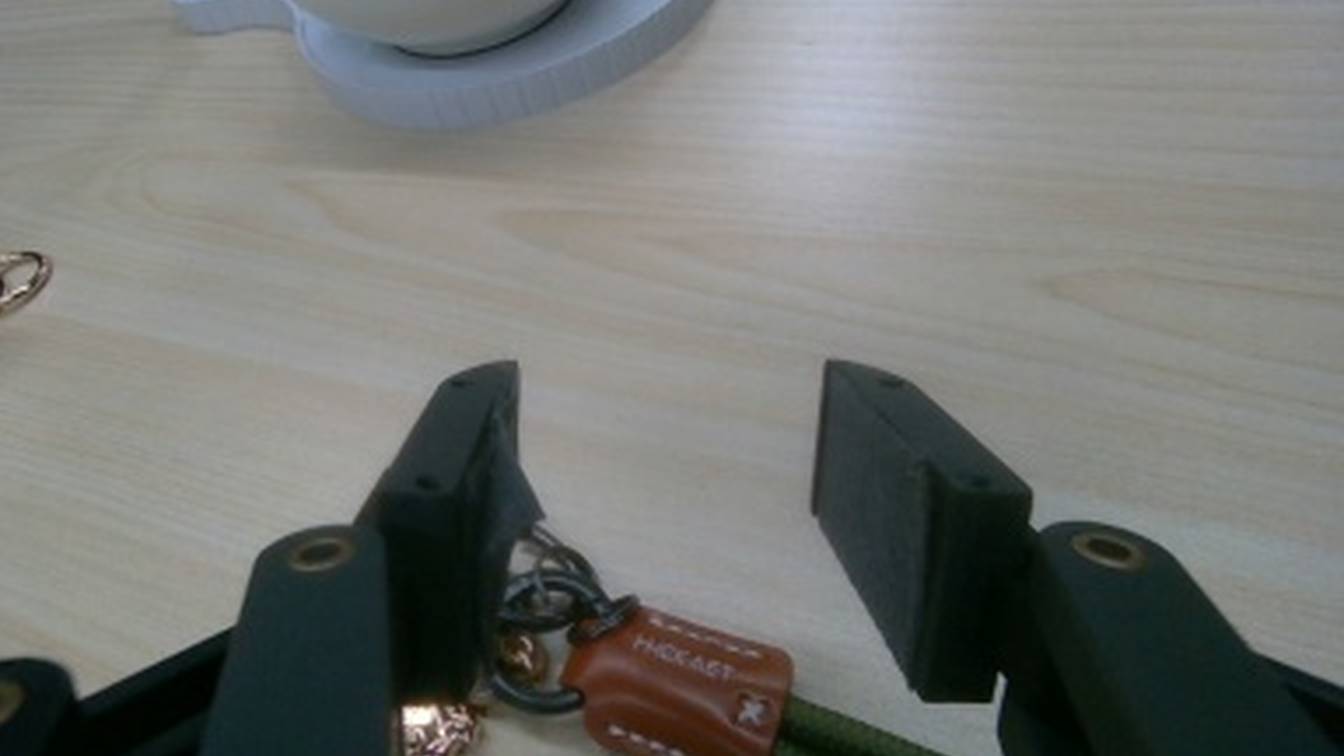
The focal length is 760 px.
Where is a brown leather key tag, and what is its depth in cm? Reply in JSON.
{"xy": [687, 687], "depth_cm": 12.8}
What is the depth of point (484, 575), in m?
0.080
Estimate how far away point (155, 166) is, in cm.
28.8
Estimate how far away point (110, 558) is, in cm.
18.7
